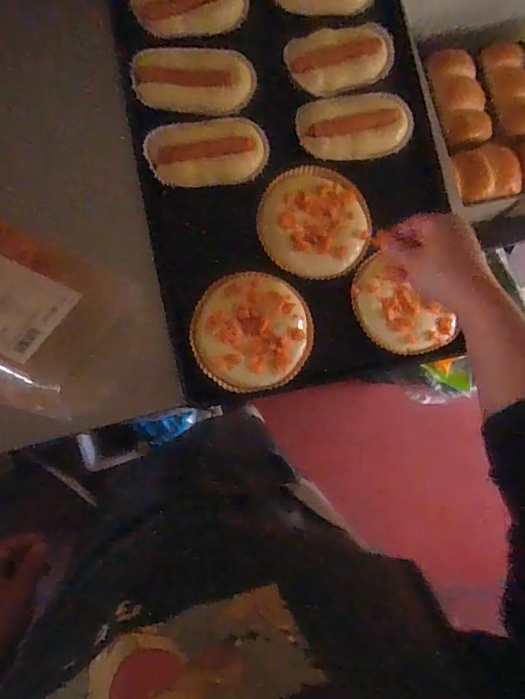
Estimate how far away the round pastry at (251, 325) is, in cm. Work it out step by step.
Endpoints: (189, 332), (314, 332)
Real size ~ 15.7 cm
Apparent size = 314 - 189 = 125 px
Focal length ~ 460 px
Depth = focal length * real size / apparent size = 460 * 15.7 / 125 = 57.8 cm
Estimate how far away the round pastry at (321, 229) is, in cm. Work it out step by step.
Endpoints: (256, 223), (371, 224)
Real size ~ 15.4 cm
Apparent size = sqrt((371 - 256)**2 + (224 - 223)**2) = 115 px
Depth = focal length * real size / apparent size = 460 * 15.4 / 115 = 61.6 cm
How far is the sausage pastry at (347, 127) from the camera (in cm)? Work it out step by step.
Endpoints: (296, 135), (413, 121)
Real size ~ 15.9 cm
Apparent size = sqrt((413 - 296)**2 + (135 - 121)**2) = 118 px
Depth = focal length * real size / apparent size = 460 * 15.9 / 118 = 62.0 cm
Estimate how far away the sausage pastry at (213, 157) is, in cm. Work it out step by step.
Endpoints: (144, 156), (269, 146)
Real size ~ 16.3 cm
Apparent size = sqrt((269 - 144)**2 + (156 - 146)**2) = 125 px
Depth = focal length * real size / apparent size = 460 * 16.3 / 125 = 60.0 cm
